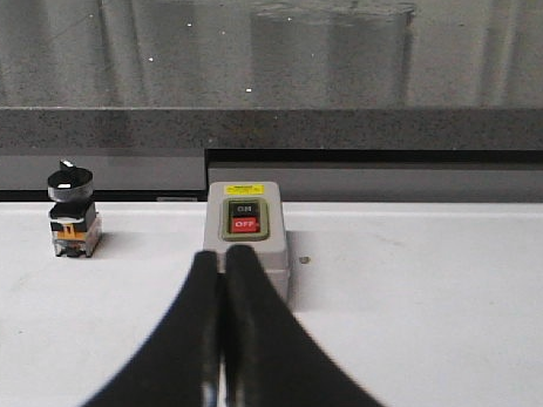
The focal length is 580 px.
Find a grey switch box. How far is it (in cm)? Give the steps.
Location: (245, 215)
Edge pixels: (204, 241), (285, 241)
Apparent span = 285 − 204 = 81 px
True span ≈ 5.5 cm
Distance = focal length × true span ÷ apparent span = 580 × 5.5 ÷ 81 = 39.4 cm
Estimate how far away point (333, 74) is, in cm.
59.0
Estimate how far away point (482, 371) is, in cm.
34.4
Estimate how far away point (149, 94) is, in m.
0.540
